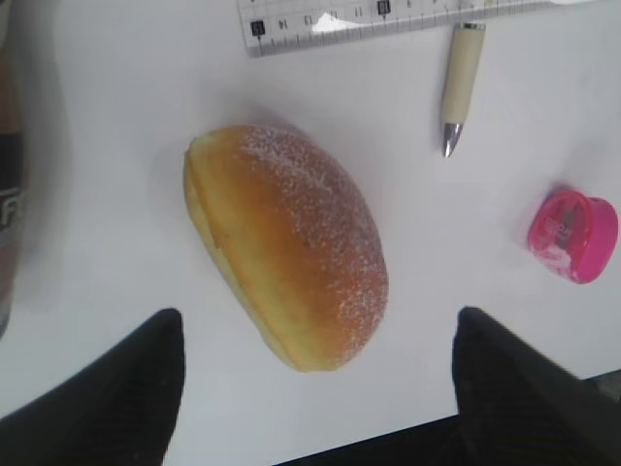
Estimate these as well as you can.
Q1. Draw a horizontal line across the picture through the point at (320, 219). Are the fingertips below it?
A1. Yes.

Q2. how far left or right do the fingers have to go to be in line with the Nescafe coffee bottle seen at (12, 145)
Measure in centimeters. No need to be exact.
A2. 10 cm to the left, roughly.

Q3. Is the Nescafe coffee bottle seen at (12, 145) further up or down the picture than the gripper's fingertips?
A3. In the picture, the Nescafe coffee bottle seen at (12, 145) appears further up.

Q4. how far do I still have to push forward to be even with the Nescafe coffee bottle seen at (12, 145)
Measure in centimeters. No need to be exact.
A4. It's 6 cm.

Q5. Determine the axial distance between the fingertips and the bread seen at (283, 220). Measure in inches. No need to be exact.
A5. 2 in in the pointing direction.

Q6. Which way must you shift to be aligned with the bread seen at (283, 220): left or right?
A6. Confirmed: left.

